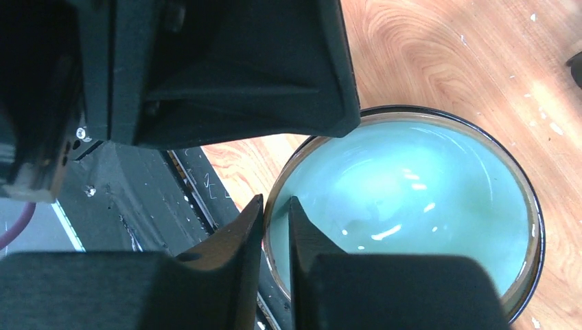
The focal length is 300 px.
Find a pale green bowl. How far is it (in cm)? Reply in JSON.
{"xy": [413, 187], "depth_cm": 15.5}
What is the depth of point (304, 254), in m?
0.077
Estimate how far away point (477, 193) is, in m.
0.138
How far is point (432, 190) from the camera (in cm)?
15.2
